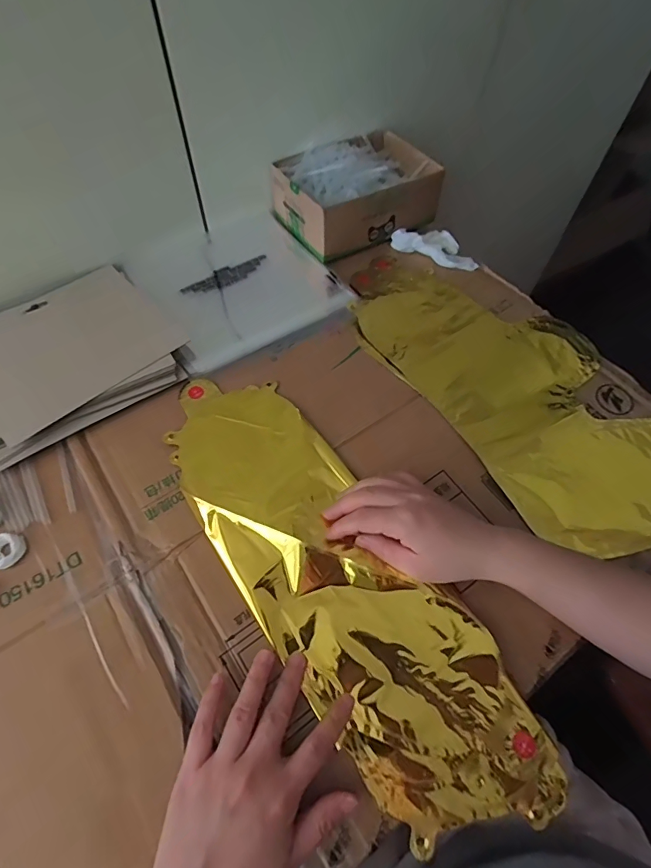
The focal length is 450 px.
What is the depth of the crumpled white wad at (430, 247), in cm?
56.6
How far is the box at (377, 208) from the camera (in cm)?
57.9
